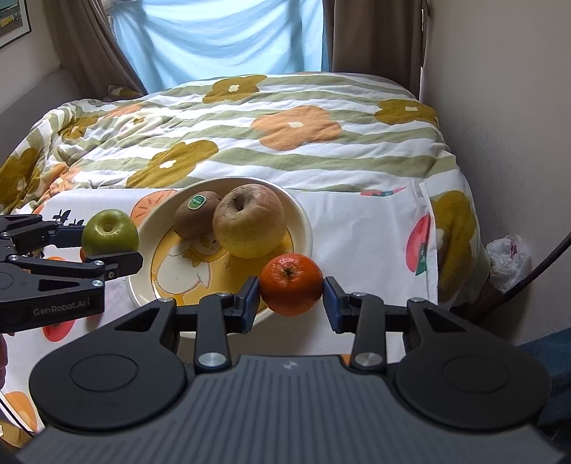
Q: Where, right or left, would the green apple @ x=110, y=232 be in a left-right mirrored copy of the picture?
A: Right.
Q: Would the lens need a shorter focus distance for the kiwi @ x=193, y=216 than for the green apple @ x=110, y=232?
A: No.
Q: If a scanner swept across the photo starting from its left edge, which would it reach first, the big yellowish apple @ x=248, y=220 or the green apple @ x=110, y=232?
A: The green apple.
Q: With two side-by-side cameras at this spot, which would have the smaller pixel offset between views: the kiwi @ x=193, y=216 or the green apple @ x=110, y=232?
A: The kiwi.
